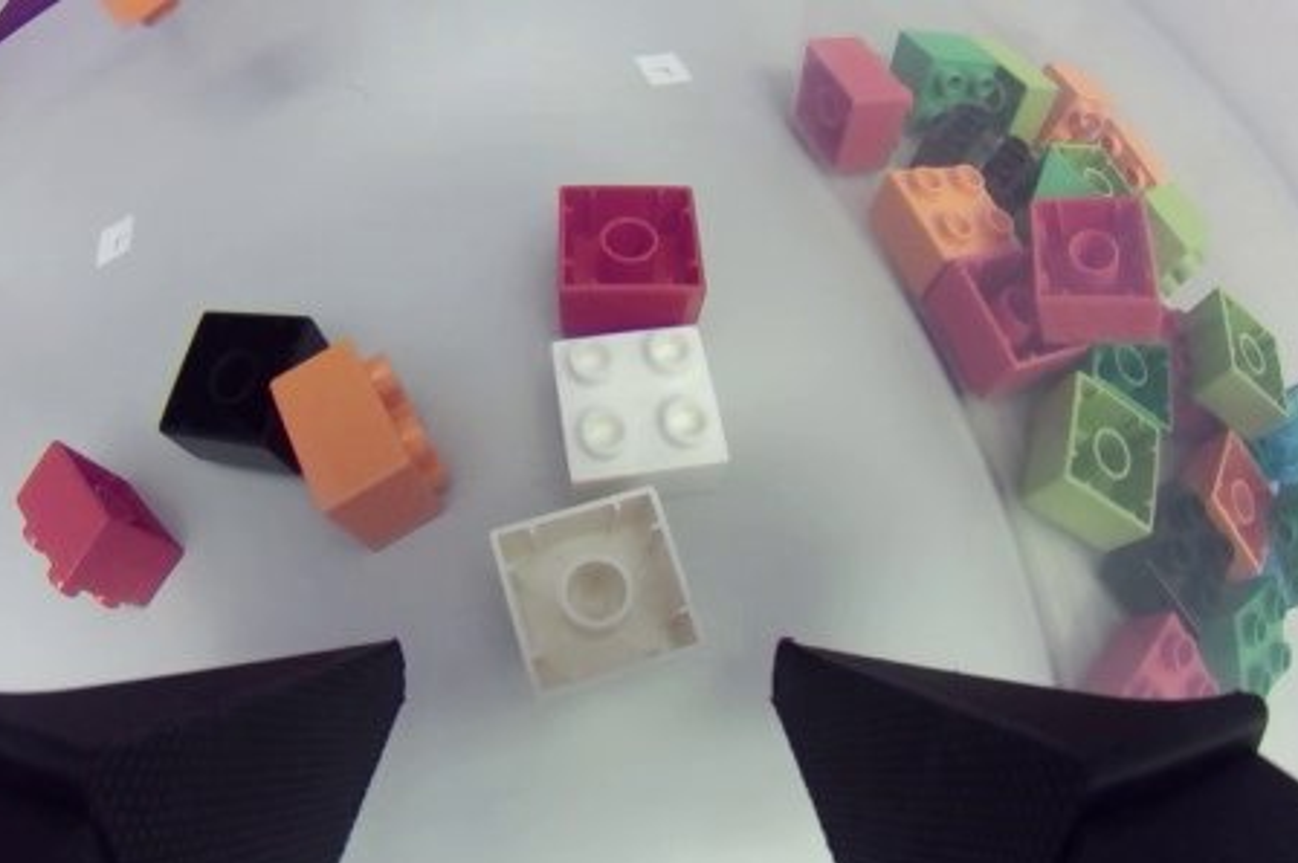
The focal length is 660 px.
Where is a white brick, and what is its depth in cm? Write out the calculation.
Position in the image: (638, 401)
Edge pixels: (559, 415), (714, 392)
Size in pixels = sqrt((714 - 559)^2 + (415 - 392)^2) = 157 px
Actual size: about 3.2 cm
Depth = focal length * actual size / size in pixels = 660 * 3.2 / 157 = 13.5 cm
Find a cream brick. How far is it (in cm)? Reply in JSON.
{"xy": [601, 589], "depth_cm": 11.9}
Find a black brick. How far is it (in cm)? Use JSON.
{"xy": [239, 383], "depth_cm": 13.2}
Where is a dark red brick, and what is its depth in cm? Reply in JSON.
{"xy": [630, 256], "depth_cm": 15.0}
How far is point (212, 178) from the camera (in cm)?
17.8
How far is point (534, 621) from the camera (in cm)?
11.7
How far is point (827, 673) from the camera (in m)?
0.088
